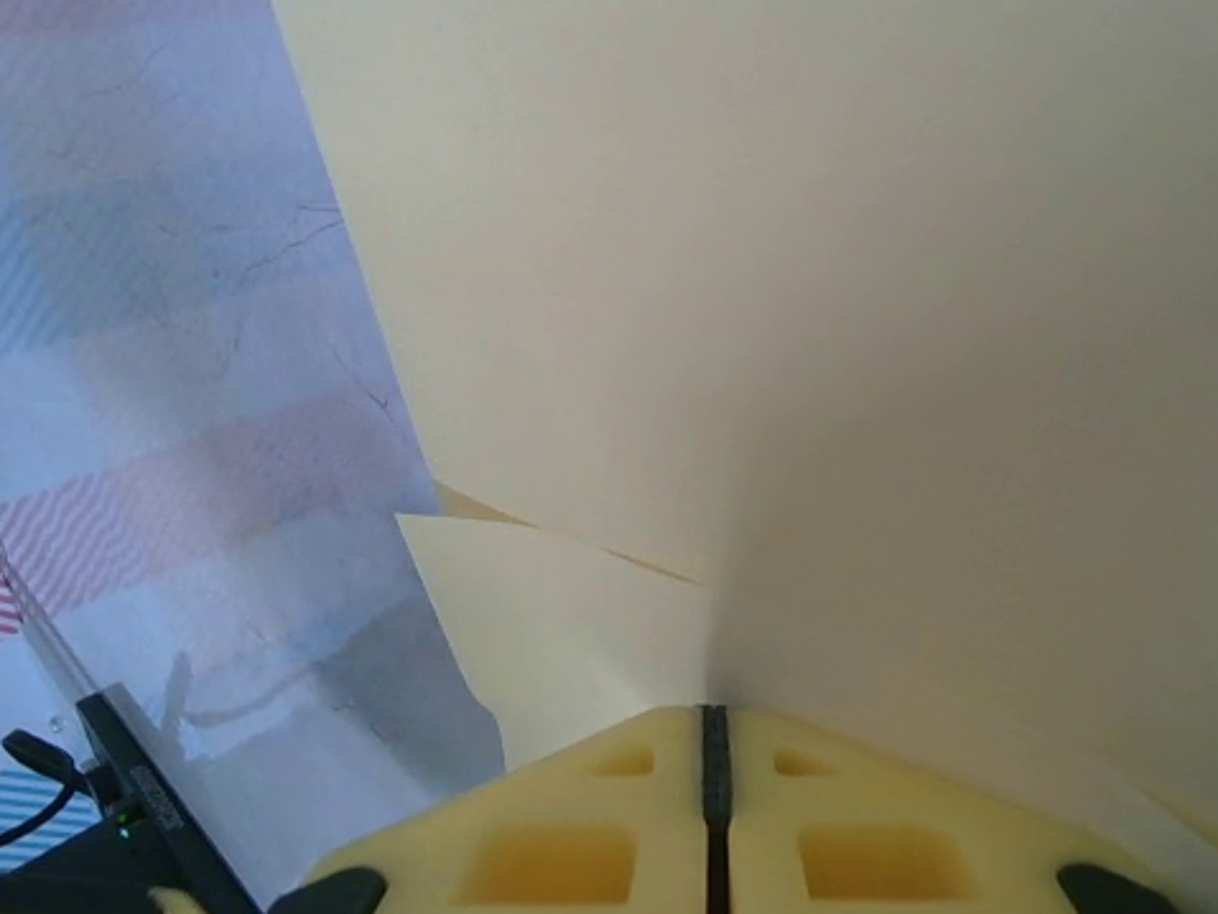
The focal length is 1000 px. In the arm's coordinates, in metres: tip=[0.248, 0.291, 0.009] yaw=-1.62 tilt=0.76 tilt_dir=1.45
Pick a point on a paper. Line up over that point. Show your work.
Paper: at (921, 227)
Where the gripper would land: (740, 744)
Error right in the image ≈ 0.017 m
Error up in the image ≈ 0.053 m
Image right, in the arm's axes = (cos(yaw), sin(yaw)) = (cos(-1.62), sin(-1.62)) = (-0.049, -0.999)
Image up, in the arm's axes = (-sin(yaw), cos(yaw)) = (0.999, -0.049)
Move = error right × image right + error up × image up = 0.017 × (-0.049, -0.999) + 0.053 × (0.999, -0.049) = (0.052, -0.020) m
Goal = tip + move = (0.248, 0.291) + (0.052, -0.020) = (0.300, 0.271) m
Length of the move = √(0.052² + (-0.020)²) = 0.056 m
Lined up already (within 0.02 m)? 0.056 ≥ 0.02, so no
